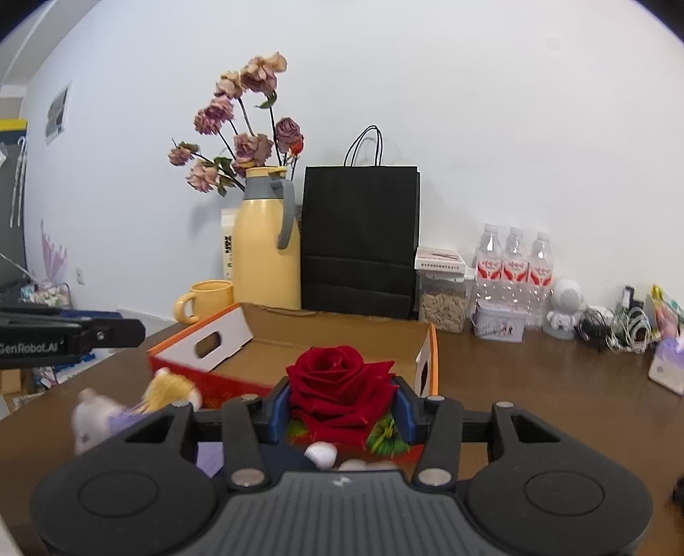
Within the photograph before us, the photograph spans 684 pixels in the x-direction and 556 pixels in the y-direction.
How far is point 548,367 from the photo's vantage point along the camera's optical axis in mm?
472

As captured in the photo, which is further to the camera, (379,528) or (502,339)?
(502,339)

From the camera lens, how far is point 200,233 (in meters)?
0.904

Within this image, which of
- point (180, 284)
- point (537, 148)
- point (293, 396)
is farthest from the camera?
point (180, 284)

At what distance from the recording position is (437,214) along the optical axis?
685mm

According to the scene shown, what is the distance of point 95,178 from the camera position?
1.015 meters

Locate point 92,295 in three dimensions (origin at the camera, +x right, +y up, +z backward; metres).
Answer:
(-1.234, 0.067, -1.216)

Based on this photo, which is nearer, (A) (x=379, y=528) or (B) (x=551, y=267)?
(A) (x=379, y=528)

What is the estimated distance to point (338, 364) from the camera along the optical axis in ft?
0.431

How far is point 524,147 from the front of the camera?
1.872ft

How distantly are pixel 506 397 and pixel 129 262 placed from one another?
1302 millimetres

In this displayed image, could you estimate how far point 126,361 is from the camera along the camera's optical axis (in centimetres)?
44.4

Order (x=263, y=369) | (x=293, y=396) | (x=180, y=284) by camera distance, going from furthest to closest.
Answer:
(x=180, y=284) > (x=263, y=369) > (x=293, y=396)

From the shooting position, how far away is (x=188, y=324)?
595 millimetres

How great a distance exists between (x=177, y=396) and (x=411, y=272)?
491mm

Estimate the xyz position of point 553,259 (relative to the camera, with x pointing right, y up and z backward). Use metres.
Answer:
(0.473, 0.112, -0.593)

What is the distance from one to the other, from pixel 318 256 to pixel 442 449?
64.2 centimetres

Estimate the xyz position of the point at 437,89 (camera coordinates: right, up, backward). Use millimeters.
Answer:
(223, 515, -591)

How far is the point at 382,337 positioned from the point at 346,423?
0.370 m

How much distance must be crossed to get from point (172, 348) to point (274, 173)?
36.1cm

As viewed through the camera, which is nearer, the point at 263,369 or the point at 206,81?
the point at 263,369

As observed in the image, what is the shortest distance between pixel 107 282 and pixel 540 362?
157.6 centimetres

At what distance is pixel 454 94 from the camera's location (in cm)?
58.3
